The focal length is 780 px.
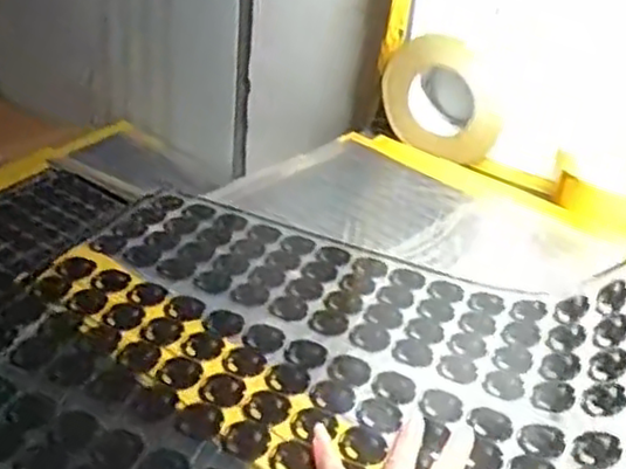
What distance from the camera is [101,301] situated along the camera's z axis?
1.940 ft

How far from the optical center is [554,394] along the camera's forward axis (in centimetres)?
54.1

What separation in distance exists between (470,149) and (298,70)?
312 mm

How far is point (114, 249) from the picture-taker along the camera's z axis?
25.44 inches

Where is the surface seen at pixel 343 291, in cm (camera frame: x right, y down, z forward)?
(2.5, 4.6, 63.1)

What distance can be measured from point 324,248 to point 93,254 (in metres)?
0.196

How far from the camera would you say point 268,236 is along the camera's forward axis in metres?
0.691

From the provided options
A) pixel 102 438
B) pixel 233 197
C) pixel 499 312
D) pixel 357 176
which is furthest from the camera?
pixel 357 176

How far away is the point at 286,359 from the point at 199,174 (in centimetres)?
71.7

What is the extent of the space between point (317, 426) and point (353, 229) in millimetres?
263

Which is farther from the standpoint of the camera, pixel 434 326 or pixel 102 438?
pixel 434 326

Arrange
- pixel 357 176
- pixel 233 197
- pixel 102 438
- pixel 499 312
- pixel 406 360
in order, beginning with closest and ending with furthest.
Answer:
pixel 102 438
pixel 406 360
pixel 499 312
pixel 233 197
pixel 357 176

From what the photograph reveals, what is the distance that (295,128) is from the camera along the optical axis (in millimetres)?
1084

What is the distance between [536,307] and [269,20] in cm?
61.2

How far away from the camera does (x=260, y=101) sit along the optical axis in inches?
43.72

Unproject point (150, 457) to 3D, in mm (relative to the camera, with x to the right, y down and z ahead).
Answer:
(-100, 138, 481)

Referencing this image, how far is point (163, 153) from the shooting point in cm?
124.4

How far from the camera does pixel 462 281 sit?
2.181 ft

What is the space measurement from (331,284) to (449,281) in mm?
103

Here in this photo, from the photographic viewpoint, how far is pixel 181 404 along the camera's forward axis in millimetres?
511

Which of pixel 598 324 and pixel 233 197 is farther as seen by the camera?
pixel 233 197

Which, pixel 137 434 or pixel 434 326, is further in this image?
pixel 434 326

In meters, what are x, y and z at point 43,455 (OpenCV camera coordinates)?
(-0.165, 0.136, 0.478)
